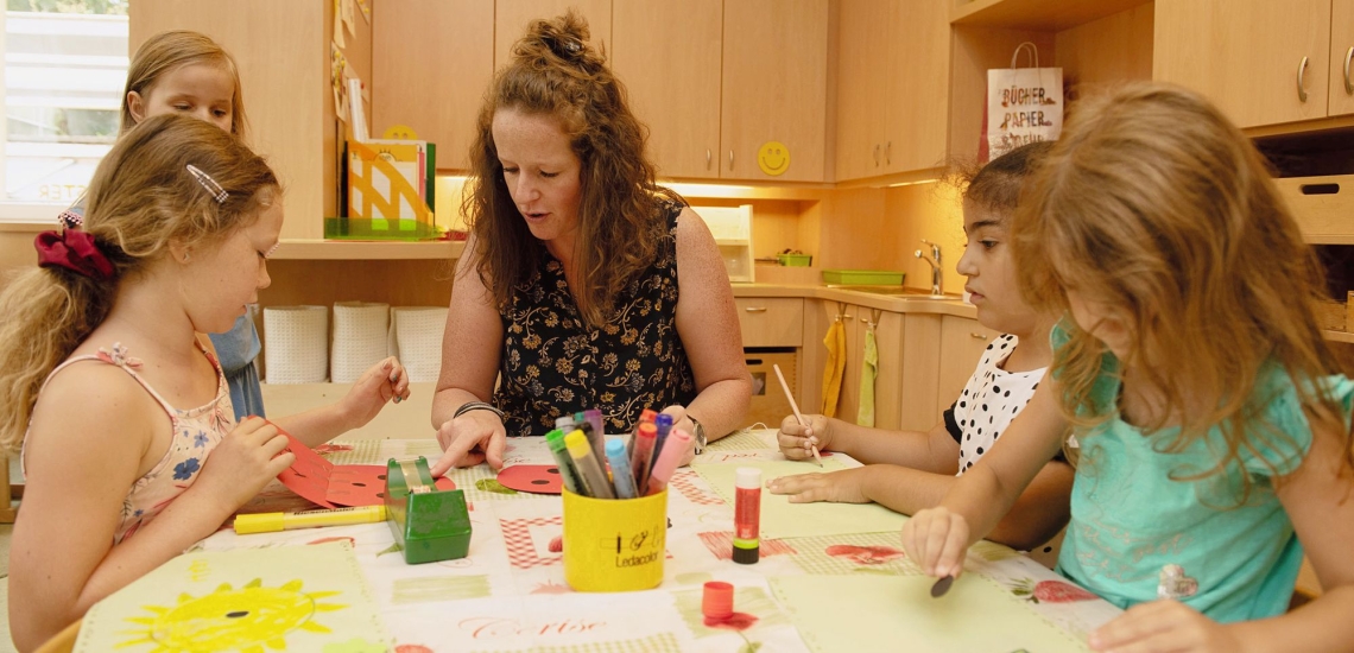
The real-world length of the red paper cutout at <336, 479> comes to approximately 0.19m.
Comparing the yellow marker at <308, 519> and the glue stick tube at <746, 515>, the one that measures more along its longest axis is the yellow marker.
The yellow marker at <308, 519> appears at a camera distance of 1.39m.
